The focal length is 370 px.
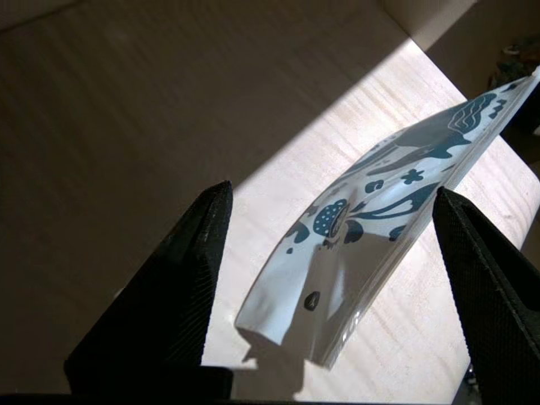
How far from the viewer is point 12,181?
0.601 ft

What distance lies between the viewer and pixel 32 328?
0.549ft

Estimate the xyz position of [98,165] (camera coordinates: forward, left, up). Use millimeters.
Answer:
(200, 88, 19)

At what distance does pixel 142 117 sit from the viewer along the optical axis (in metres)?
0.22

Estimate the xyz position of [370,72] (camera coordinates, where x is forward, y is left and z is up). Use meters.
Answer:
(0.293, -0.083, 0.106)

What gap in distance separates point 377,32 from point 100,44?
218 millimetres

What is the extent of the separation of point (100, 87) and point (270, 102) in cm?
10.1

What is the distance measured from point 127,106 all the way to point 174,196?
0.06 metres

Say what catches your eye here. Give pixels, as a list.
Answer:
- bag (360, 225)

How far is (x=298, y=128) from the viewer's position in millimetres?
251

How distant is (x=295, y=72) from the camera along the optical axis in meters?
0.27

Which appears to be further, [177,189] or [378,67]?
[378,67]

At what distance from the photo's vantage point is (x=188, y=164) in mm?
217

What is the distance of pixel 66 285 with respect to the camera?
6.96 inches

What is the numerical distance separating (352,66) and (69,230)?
8.92 inches

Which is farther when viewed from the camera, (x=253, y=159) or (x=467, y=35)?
(x=467, y=35)

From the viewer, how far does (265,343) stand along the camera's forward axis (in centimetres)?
19.7

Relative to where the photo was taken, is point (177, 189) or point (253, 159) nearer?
point (177, 189)
